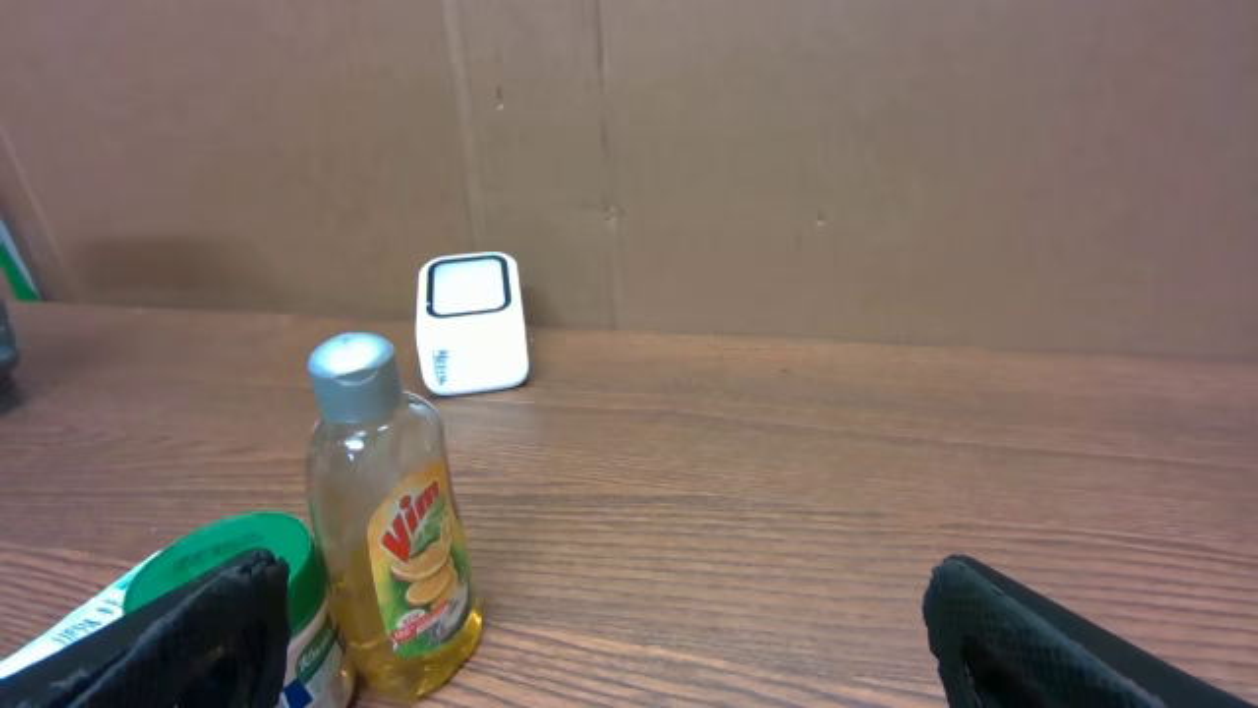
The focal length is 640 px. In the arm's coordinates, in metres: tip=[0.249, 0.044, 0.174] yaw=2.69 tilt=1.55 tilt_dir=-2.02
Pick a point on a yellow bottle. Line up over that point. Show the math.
Yellow bottle: pixel (386, 524)
Where the gripper would land: below the image
Error right in the image ~ -0.098 m
Error up in the image ~ 0.124 m
Image right, in the arm's axes = (cos(yaw), sin(yaw)) = (cos(2.69), sin(2.69)) = (-0.900, 0.436)
Image up, in the arm's axes = (-sin(yaw), cos(yaw)) = (-0.436, -0.900)
Move = error right * image right + error up * image up = -0.098 * (-0.900, 0.436) + 0.124 * (-0.436, -0.900) = (0.034, -0.154) m
Target = tip + move = (0.249, 0.044) + (0.034, -0.154) = (0.283, -0.110) m
Distance to move = sqrt(0.034**2 + (-0.154)**2) = 0.158 m
Already lined up (within 0.02 m)? 0.158 >= 0.02, so no
